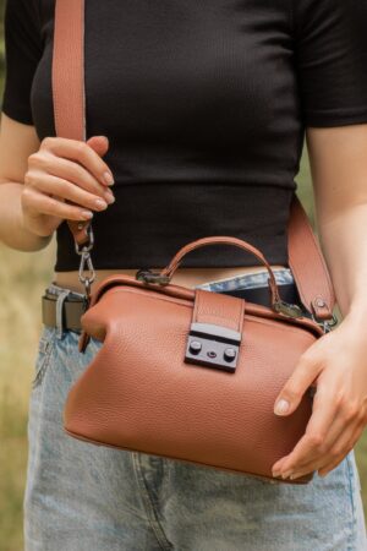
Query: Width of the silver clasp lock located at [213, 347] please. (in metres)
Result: I'd say 0.046 m.
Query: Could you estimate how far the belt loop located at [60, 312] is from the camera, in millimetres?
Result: The depth is 1520 mm.
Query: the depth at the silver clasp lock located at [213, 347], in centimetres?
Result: Its depth is about 135.8 cm.
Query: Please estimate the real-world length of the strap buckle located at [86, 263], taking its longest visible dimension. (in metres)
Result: Roughly 0.077 m.
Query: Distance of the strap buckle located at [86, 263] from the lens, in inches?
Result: About 59.6 in.
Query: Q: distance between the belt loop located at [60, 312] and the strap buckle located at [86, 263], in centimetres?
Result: Somewhere around 5.4 cm.
